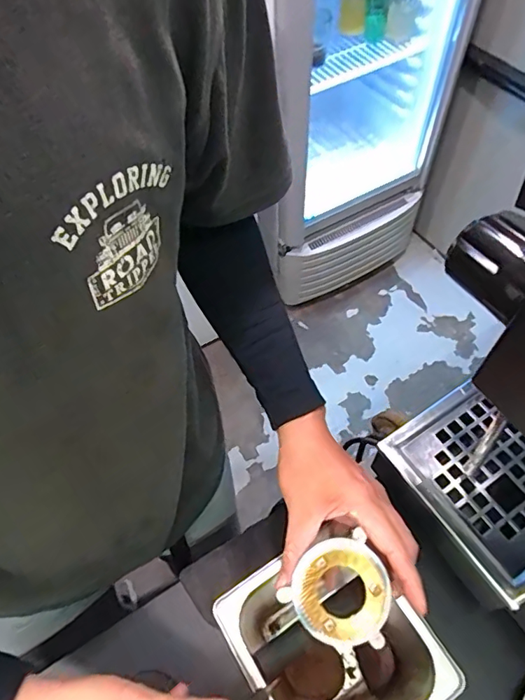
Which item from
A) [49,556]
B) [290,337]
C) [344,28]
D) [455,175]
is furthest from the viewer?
[455,175]

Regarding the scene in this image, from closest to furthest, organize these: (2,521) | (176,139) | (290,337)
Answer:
(176,139), (2,521), (290,337)

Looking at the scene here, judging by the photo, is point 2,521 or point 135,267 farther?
point 2,521

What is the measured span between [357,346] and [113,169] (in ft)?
5.202

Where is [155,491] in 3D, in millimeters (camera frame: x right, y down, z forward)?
(-90, 119, 409)

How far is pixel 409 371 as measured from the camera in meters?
1.702

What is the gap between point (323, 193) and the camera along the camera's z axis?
200.5 cm

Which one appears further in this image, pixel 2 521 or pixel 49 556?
pixel 49 556

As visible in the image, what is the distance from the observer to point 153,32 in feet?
0.703

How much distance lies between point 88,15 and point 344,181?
1.812 metres

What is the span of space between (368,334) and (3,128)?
166.3 cm

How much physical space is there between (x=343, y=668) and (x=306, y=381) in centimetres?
34.2

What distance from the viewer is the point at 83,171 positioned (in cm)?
21.5

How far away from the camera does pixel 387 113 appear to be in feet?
5.192

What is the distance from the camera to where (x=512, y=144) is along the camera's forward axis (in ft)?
4.516

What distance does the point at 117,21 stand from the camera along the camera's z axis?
0.201 m

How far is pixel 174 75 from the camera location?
233mm

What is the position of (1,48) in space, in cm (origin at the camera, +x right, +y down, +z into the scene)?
(-9.3, -10.7, 17.4)

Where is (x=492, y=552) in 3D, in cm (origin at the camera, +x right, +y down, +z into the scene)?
(18.6, 16.4, 39.6)

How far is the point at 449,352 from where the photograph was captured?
1748 mm

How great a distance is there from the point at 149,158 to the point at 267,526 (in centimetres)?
39.2

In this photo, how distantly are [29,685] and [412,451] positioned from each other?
34.2 cm

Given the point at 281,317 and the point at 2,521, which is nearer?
the point at 2,521
